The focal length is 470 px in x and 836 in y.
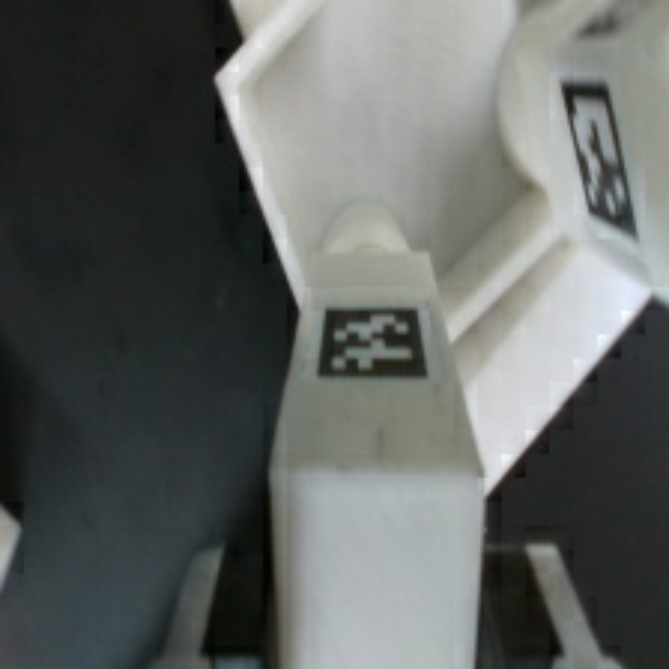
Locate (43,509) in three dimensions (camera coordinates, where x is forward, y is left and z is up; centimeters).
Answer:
(17.8, 11.2, -3.8)

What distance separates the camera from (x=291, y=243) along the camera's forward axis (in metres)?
0.14

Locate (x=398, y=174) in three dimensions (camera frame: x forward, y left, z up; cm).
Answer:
(15.8, -2.0, 2.9)

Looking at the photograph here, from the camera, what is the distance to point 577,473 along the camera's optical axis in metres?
0.18

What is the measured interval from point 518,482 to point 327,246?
3.47 inches

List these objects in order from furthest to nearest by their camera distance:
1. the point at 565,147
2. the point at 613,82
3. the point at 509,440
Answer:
the point at 509,440 → the point at 565,147 → the point at 613,82

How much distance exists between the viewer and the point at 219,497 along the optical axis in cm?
17.8

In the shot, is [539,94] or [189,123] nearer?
[539,94]

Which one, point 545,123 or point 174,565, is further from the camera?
point 174,565

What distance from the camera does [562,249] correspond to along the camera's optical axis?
0.14 m

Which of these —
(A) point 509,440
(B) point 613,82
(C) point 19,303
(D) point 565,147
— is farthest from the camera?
(C) point 19,303

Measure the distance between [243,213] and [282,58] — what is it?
0.03m

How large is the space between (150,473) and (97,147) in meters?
0.07

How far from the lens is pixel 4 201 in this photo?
0.16m

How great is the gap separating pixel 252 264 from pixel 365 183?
0.04 meters

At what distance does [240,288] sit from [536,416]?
0.326 ft

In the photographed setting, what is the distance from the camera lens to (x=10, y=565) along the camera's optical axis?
0.597ft

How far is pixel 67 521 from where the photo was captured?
0.587 ft

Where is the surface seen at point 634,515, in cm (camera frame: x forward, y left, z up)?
(18.0, -11.2, -4.0)

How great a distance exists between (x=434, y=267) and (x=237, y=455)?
0.08 metres

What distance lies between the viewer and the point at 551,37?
11.9 centimetres

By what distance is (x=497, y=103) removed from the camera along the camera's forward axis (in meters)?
0.15
